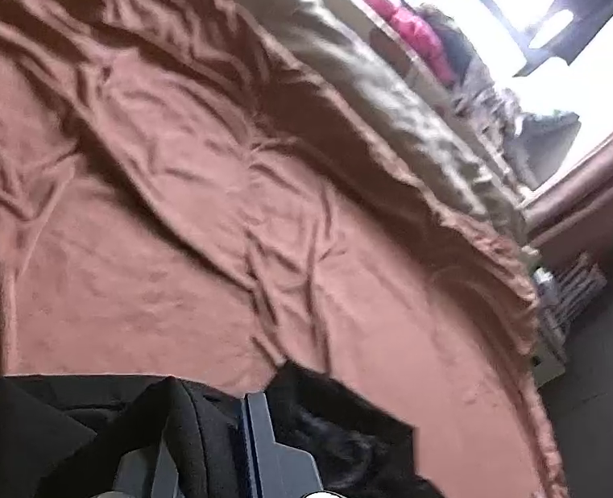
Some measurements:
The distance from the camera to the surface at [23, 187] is 315 mm.
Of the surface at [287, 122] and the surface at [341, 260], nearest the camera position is the surface at [341, 260].
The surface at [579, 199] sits 1723 mm from the camera.
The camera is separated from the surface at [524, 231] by 1309 mm.
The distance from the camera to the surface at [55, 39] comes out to 450 mm.
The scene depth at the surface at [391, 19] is 1647 mm.
